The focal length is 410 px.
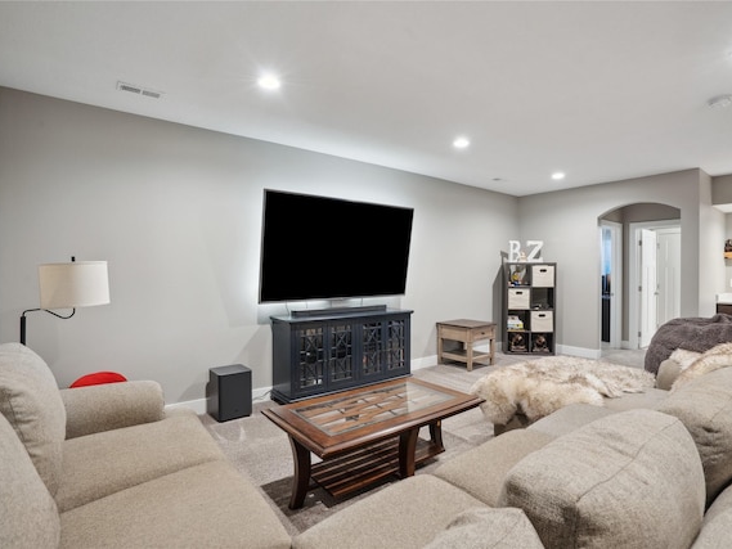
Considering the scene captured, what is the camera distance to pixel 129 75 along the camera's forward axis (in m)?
2.67

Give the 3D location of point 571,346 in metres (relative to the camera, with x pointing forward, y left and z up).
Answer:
(5.89, -3.00, -1.05)

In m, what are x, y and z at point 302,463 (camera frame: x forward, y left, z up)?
(2.15, 0.32, -0.97)

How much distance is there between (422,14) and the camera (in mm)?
1981

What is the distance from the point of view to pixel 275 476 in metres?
2.49

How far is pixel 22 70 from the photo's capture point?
8.61ft

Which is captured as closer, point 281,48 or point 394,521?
point 394,521

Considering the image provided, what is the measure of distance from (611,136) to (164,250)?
13.1ft

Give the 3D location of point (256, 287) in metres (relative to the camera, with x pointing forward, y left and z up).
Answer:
(3.90, 1.01, -0.12)

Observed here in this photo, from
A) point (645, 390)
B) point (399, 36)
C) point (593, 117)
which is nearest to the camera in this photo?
point (399, 36)

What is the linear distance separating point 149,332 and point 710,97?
4492 mm

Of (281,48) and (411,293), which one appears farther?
(411,293)

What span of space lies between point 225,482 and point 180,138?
9.60 ft

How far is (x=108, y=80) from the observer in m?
2.74

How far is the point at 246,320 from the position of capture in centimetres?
385

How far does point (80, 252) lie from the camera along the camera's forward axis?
3127 mm

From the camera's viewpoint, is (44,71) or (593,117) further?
(593,117)

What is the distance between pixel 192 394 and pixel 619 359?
5.41m

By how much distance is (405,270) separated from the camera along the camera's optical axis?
4789mm

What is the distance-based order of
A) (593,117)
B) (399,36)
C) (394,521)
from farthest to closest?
1. (593,117)
2. (399,36)
3. (394,521)

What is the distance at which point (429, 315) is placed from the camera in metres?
5.30

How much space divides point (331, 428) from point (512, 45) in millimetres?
2269

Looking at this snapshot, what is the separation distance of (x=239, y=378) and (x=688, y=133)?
4357mm
